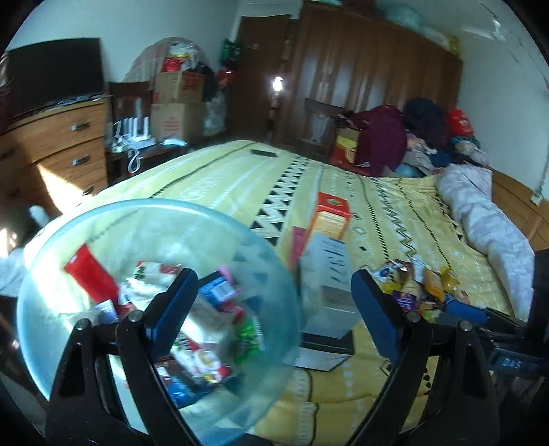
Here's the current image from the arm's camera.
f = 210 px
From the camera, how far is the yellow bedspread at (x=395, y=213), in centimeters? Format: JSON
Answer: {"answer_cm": 86.7}
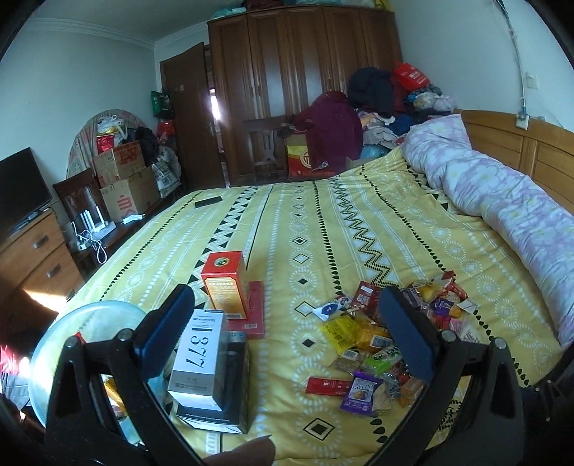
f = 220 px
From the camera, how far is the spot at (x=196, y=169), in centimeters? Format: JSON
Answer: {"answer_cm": 243.5}
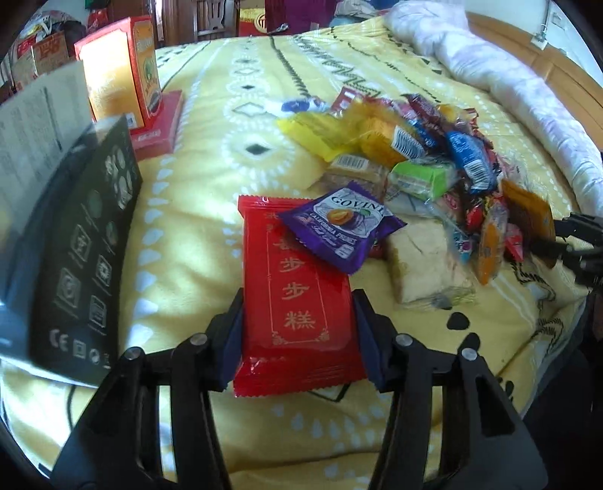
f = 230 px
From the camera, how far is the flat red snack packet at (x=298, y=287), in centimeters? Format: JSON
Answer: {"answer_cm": 10.8}
